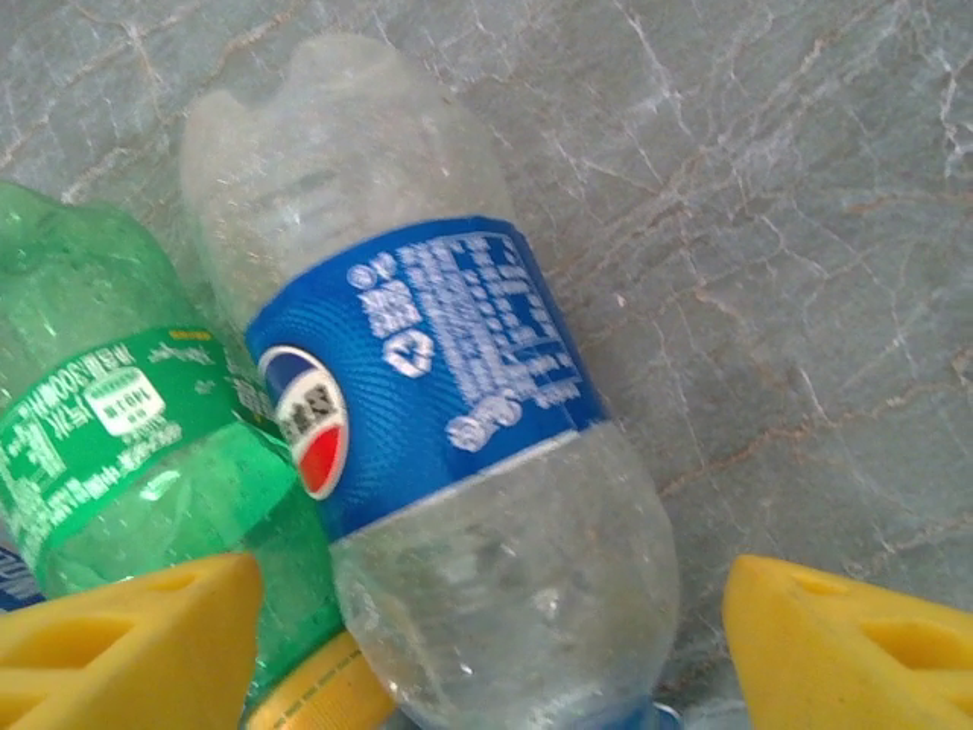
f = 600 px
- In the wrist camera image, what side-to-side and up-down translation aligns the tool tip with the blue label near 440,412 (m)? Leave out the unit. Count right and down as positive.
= -0.008, -0.029
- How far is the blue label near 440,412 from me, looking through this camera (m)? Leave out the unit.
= 0.085
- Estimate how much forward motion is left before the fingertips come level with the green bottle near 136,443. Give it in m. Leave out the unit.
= 0.024
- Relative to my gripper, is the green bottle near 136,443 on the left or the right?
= left
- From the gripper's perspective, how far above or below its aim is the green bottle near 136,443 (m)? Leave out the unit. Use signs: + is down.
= -0.010
